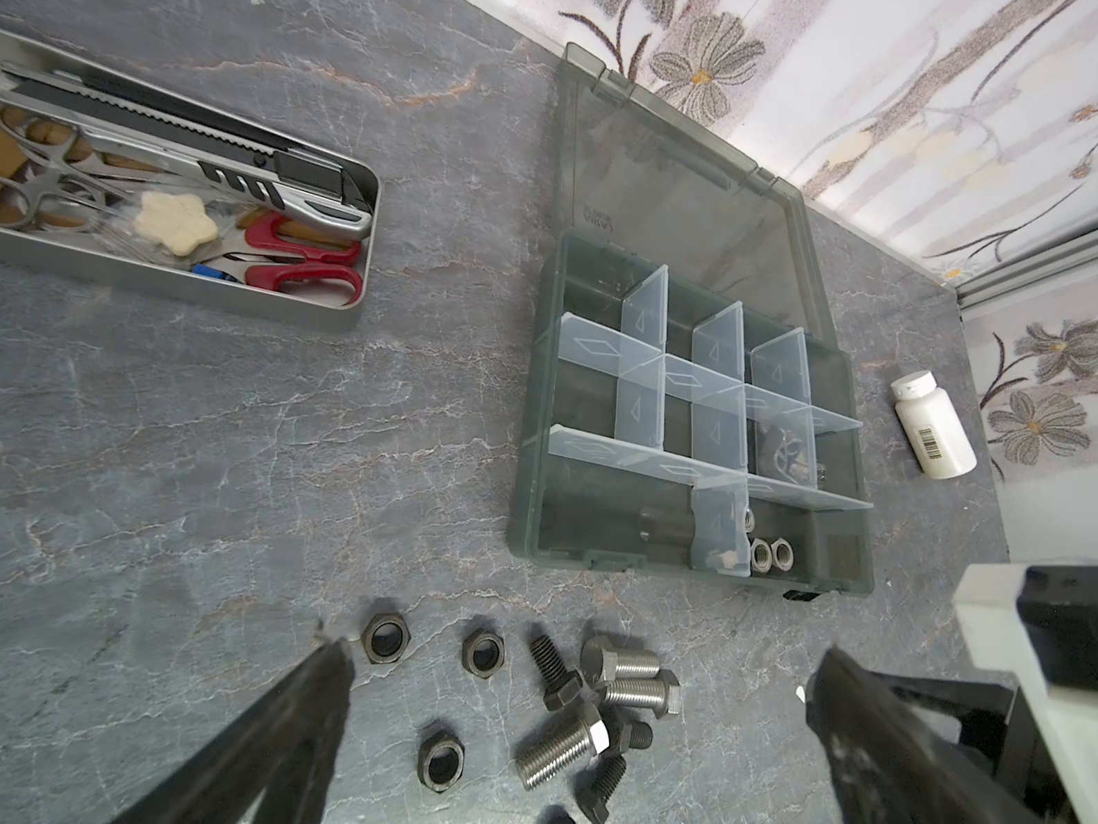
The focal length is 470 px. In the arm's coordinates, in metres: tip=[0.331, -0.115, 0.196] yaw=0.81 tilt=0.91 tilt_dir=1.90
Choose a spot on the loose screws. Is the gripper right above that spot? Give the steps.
Loose screws: at (619, 683)
Going straight down, the gripper lands at: (399, 602)
Error right in the picture ≈ 0.129 m
Error up in the picture ≈ -0.047 m
Picture right, in the arm's axes = (cos(yaw), sin(yaw)) = (cos(0.81), sin(0.81)) = (0.689, 0.724)
Picture up, in the arm's axes = (-sin(yaw), cos(yaw)) = (-0.724, 0.689)
Move = error right × picture right + error up × picture up = 0.129 × (0.689, 0.724) + (-0.047) × (-0.724, 0.689) = (0.123, 0.061) m
New position = tip + move = (0.331, -0.115) + (0.123, 0.061) = (0.454, -0.054) m
Length of the move = √(0.123² + 0.061²) = 0.137 m
Lined up (within 0.02 m)? 0.137 ≥ 0.02, so no
